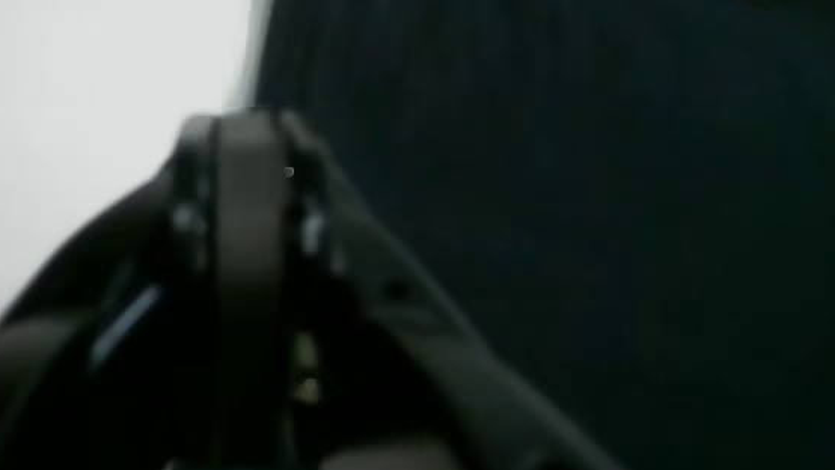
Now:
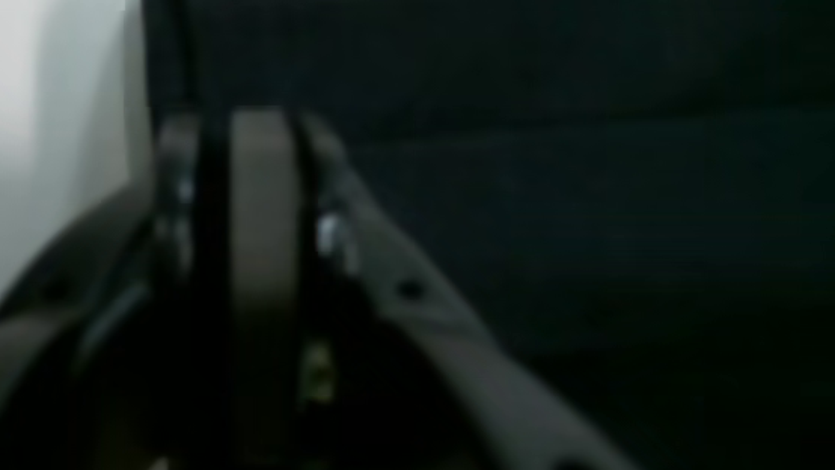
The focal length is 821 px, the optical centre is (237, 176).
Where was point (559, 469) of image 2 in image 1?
on the gripper
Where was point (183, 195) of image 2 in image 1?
on the gripper
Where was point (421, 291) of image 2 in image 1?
on the gripper
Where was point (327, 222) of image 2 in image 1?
on the gripper
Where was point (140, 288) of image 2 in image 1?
on the gripper
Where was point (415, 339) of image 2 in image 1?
on the gripper
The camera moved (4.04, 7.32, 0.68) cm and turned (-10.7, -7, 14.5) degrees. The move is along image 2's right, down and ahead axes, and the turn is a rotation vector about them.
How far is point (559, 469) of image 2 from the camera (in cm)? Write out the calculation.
In image 1: it moves with the camera, so can't triangulate
Depth by eye ≈ 6.3 cm
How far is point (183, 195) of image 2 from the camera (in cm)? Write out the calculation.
In image 1: it moves with the camera, so can't triangulate
Depth by eye ≈ 10.0 cm
